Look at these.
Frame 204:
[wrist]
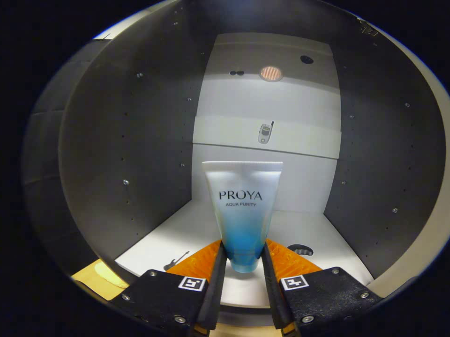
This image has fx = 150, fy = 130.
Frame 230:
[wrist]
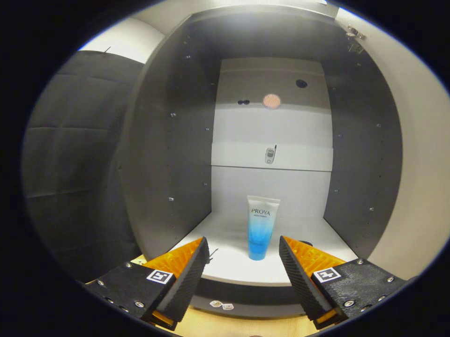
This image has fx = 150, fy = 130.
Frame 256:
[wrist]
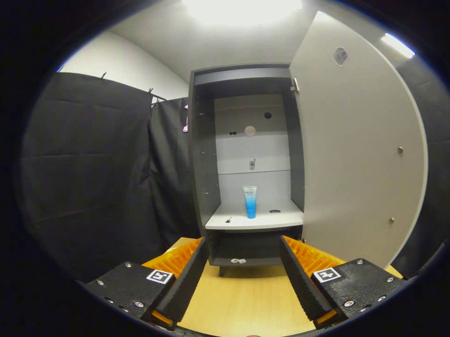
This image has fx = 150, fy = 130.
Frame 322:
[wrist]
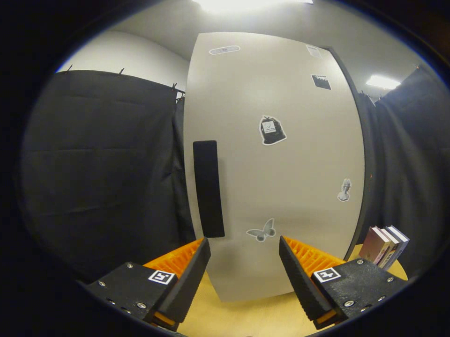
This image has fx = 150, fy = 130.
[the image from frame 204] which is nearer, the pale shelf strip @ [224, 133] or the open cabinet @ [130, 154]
open cabinet
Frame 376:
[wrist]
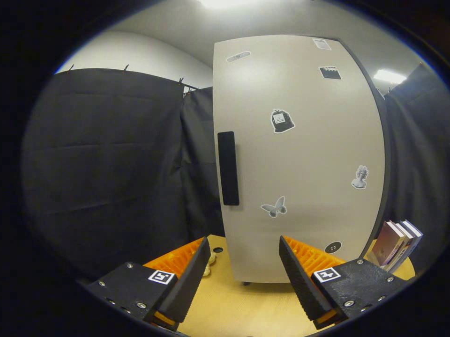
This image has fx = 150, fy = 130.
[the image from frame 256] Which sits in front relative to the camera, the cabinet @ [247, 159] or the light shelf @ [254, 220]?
light shelf
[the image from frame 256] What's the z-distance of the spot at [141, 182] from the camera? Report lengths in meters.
0.960
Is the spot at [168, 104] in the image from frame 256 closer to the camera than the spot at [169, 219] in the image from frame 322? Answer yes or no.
no
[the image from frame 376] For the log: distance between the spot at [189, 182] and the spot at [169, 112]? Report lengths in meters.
0.645
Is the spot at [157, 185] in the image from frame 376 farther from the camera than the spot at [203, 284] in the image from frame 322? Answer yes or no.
yes
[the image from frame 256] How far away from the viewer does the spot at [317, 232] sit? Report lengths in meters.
0.323
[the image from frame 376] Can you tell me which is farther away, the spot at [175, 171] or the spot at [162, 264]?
spot at [175, 171]
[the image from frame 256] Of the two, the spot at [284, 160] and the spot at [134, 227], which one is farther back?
spot at [134, 227]
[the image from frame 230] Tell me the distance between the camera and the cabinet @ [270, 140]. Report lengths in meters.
0.381
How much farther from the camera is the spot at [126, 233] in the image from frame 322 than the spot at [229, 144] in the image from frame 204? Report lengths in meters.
0.382
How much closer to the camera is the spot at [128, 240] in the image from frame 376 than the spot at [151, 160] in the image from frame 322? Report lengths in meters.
0.275
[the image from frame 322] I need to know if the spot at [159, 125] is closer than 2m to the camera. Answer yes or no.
yes
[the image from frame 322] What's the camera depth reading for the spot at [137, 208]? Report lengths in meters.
0.807
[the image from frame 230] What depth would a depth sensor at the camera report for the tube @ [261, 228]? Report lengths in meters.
0.200
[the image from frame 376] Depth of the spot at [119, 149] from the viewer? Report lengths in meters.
0.736
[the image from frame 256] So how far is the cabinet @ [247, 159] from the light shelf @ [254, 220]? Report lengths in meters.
0.325
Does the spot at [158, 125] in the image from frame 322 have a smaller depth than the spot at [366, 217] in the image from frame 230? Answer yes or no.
no
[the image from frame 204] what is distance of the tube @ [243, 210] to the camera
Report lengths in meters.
0.090
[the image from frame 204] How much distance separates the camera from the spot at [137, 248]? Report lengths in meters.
0.169
